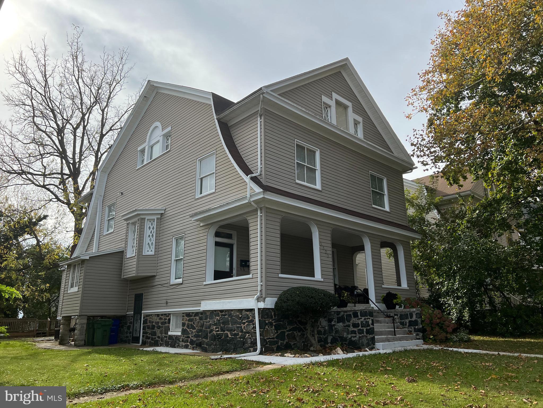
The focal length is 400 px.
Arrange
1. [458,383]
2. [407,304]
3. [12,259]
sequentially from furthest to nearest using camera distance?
[12,259], [407,304], [458,383]

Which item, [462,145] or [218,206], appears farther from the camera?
[462,145]

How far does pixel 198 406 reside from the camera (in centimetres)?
510

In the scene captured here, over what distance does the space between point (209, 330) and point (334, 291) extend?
14.0ft

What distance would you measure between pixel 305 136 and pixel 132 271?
7.89 metres

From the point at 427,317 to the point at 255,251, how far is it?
655 cm

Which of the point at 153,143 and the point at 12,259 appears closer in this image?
the point at 153,143

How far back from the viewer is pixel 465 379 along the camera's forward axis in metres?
6.84

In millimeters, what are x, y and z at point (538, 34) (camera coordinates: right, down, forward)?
(8256, -5237, 12414)

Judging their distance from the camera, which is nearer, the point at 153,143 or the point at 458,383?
the point at 458,383

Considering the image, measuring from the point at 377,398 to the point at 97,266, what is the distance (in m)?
12.2

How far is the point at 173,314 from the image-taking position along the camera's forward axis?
13430mm

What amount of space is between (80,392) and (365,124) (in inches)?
555

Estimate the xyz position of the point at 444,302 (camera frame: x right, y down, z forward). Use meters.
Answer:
(8.12, 4.61, 18.83)

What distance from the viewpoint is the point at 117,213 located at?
17.7m

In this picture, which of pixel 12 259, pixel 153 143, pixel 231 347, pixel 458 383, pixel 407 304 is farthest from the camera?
pixel 12 259

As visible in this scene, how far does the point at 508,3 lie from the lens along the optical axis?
12.6 m

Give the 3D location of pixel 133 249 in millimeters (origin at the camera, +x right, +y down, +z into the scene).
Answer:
(-5140, 1684, 14945)

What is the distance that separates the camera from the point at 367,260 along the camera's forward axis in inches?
543

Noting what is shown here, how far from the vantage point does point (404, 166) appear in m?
17.3

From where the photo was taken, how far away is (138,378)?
6770mm

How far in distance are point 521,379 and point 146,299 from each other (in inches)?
465

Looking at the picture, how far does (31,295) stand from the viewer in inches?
1002
